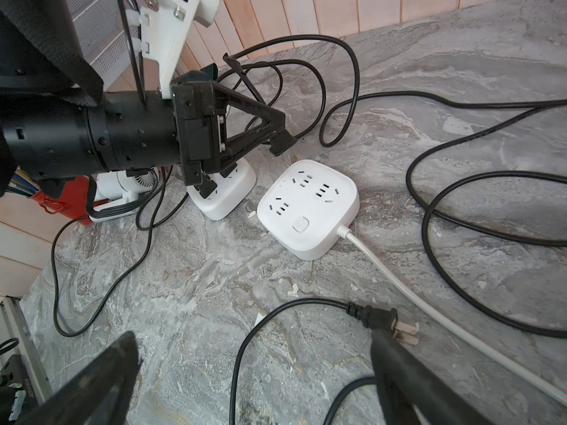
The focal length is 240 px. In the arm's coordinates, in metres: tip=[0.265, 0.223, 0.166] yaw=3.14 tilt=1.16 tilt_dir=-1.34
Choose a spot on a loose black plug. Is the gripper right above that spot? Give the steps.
Loose black plug: at (379, 319)
Spot straight below the gripper: (339, 375)
Offset right in the image ≈ 0.042 m
Offset up in the image ≈ 0.033 m
Image right, in the arm's axes = (cos(yaw), sin(yaw)) = (cos(3.14), sin(3.14)) = (-1.000, 0.002)
Image up, in the arm's axes = (-sin(yaw), cos(yaw)) = (-0.002, -1.000)
Move = offset right × image right + offset up × image up = 0.042 × (-1.000, 0.002) + 0.033 × (-0.002, -1.000) = (-0.042, -0.033) m
New position = tip + move = (0.265, 0.223) + (-0.042, -0.033) = (0.223, 0.190) m
Length of the move = √((-0.042)² + (-0.033)²) = 0.053 m
Lined up (within 0.02 m)? 0.053 ≥ 0.02, so no
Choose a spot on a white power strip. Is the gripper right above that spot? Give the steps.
White power strip: at (308, 208)
Spot straight below the gripper: (339, 375)
Offset right in the image ≈ 0.001 m
Offset up in the image ≈ 0.143 m
Image right, in the arm's axes = (cos(yaw), sin(yaw)) = (cos(3.14), sin(3.14)) = (-1.000, 0.002)
Image up, in the arm's axes = (-sin(yaw), cos(yaw)) = (-0.002, -1.000)
Move = offset right × image right + offset up × image up = 0.001 × (-1.000, 0.002) + 0.143 × (-0.002, -1.000) = (-0.001, -0.143) m
New position = tip + move = (0.265, 0.223) + (-0.001, -0.143) = (0.264, 0.080) m
Length of the move = √((-0.001)² + (-0.143)²) = 0.143 m
Lined up (within 0.02 m)? 0.143 ≥ 0.02, so no
